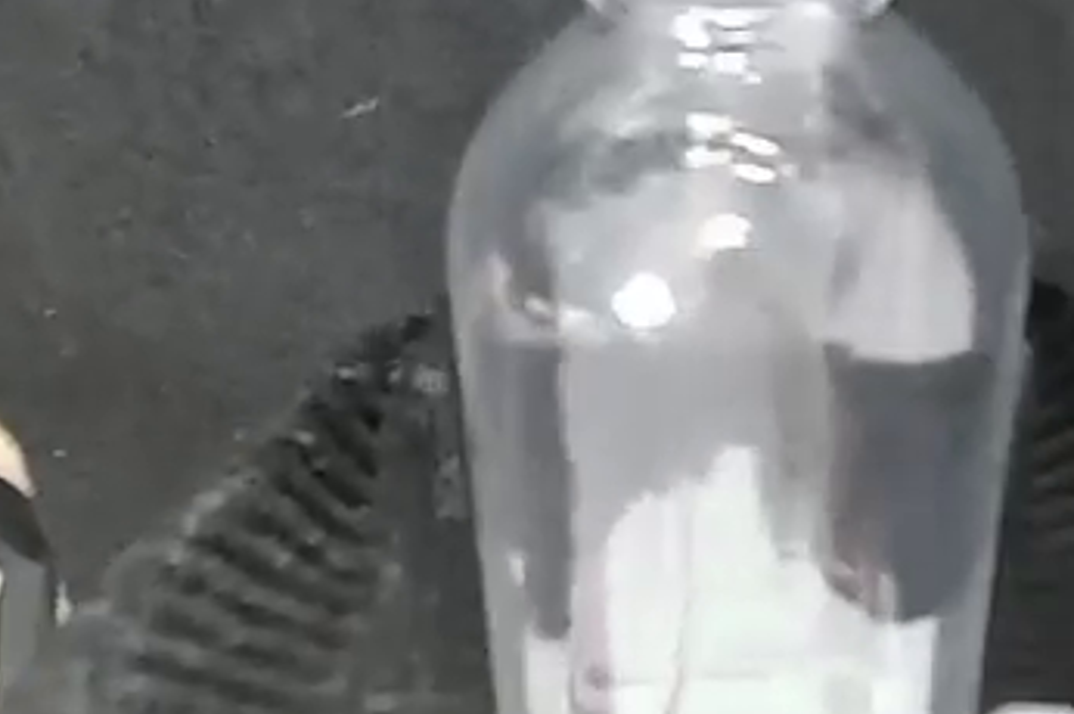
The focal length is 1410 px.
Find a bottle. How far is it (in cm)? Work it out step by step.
Position in the image: (740, 234)
Edges: (457, 339), (1022, 339)
Apparent span = 1022 - 457 = 565 px
True span ≈ 4.7 cm
Distance from the camera = focal length * true span / apparent span = 1410 * 4.7 / 565 = 11.7 cm
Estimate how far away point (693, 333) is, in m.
0.111
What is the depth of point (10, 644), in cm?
14.0
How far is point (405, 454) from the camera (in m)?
0.109
